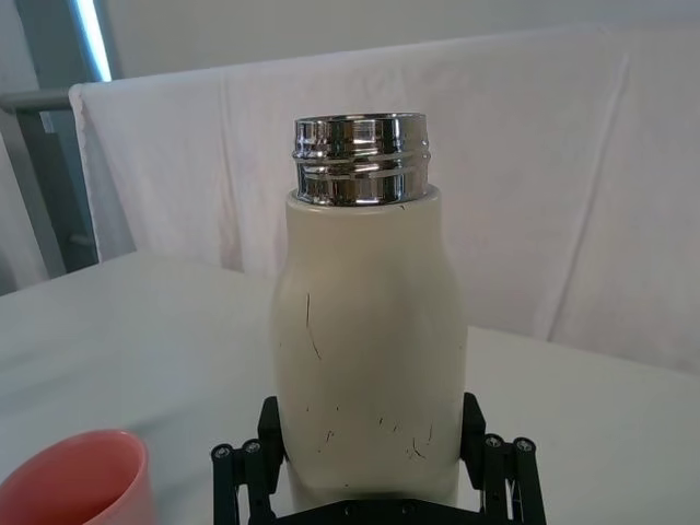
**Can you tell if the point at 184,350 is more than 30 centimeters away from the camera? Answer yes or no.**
Yes

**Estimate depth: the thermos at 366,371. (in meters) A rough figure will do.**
0.12 meters

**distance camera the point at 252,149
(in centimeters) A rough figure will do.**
67 centimeters

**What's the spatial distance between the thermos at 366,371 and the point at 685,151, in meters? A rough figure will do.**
0.42 meters

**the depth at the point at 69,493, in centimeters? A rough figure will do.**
23 centimeters

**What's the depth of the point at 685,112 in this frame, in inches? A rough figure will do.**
15 inches

